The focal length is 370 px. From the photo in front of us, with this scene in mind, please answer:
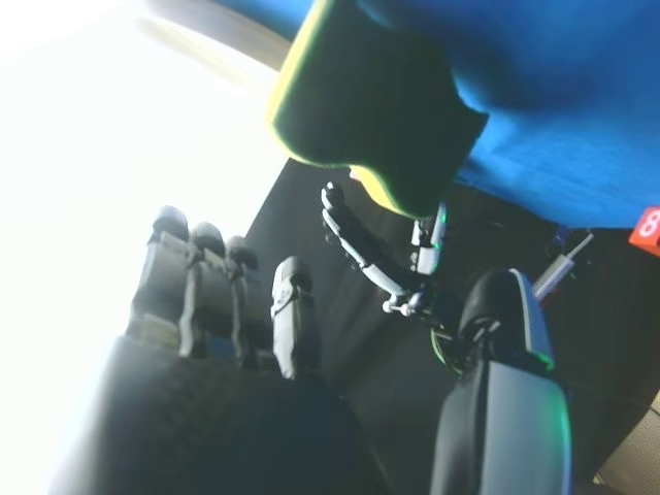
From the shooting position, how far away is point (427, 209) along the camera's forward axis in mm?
185

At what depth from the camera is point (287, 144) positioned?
0.14 metres

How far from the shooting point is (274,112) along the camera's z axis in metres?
0.13

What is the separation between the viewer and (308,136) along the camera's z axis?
14.0 cm
